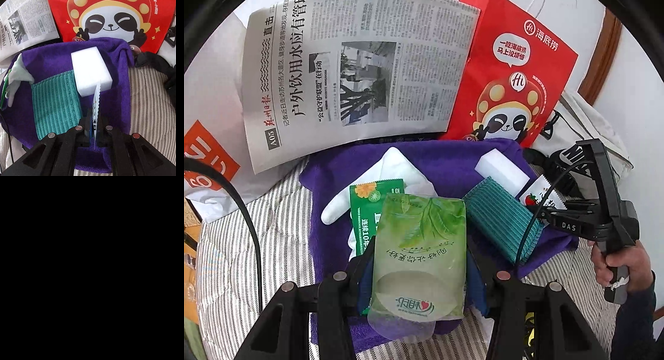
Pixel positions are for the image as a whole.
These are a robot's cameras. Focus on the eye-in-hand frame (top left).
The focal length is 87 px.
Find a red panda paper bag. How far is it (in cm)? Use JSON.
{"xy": [113, 18], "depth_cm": 10.9}
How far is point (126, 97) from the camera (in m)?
0.104
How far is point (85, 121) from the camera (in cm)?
9.0
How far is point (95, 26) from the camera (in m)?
0.131
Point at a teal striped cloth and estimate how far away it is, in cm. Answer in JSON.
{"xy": [55, 104], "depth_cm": 12.2}
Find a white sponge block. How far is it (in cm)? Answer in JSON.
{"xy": [90, 73], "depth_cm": 12.5}
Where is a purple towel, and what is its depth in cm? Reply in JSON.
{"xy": [52, 60], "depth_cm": 18.7}
